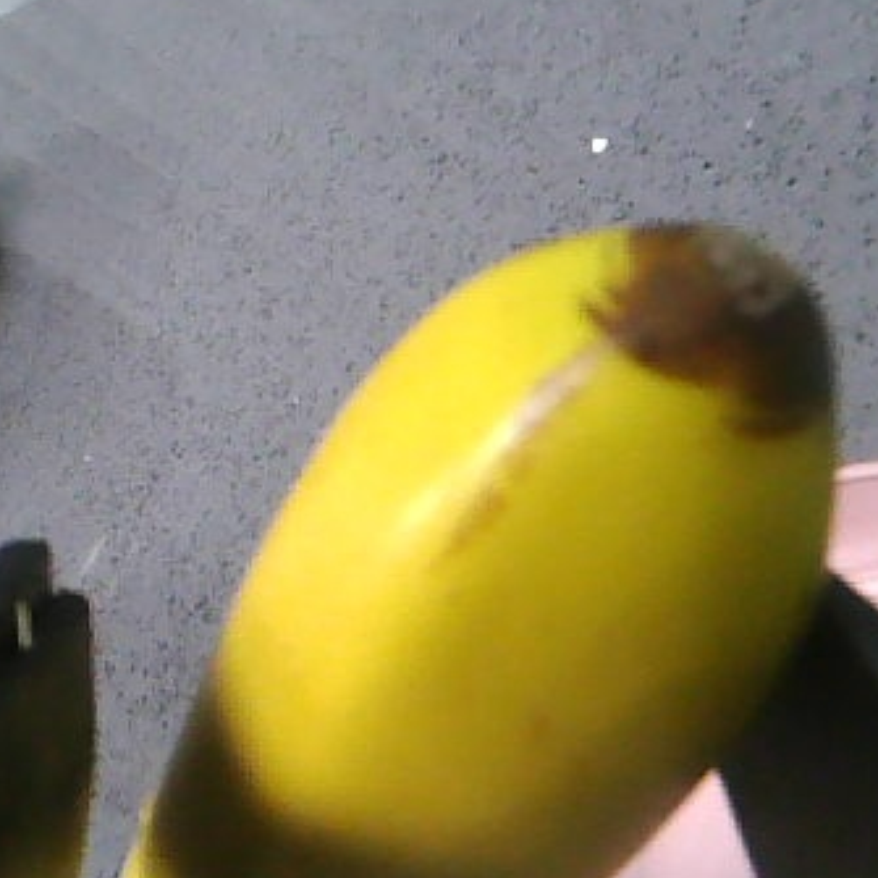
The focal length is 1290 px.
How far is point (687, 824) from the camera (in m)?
0.286
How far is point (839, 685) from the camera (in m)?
0.087
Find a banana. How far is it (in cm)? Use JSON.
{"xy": [533, 583], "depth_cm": 8.4}
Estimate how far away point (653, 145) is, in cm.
41.5
